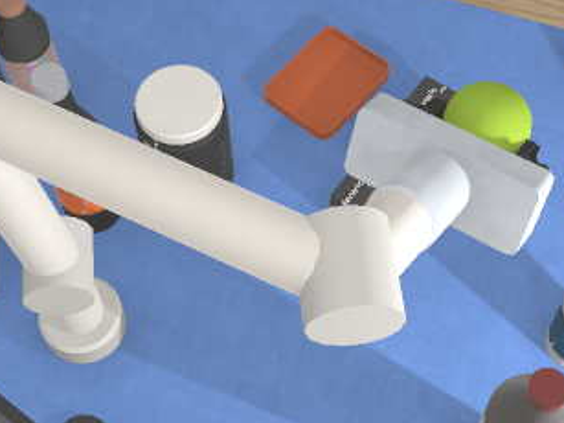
- Guess how far the tray at (x=326, y=83) is from the lens. (Unit: cm)
= 120.6
- At what distance from the camera does the spot at pixel (x=318, y=54) appear? (Unit: cm)
= 122.5
- By how much does the camera's distance to the spot at pixel (x=56, y=354) exceed its distance to the spot at pixel (x=417, y=245)? (Unit: cm)
= 34.3
- Which is further off, the spot at pixel (x=463, y=166) or the spot at pixel (x=236, y=96)?
= spot at pixel (x=236, y=96)
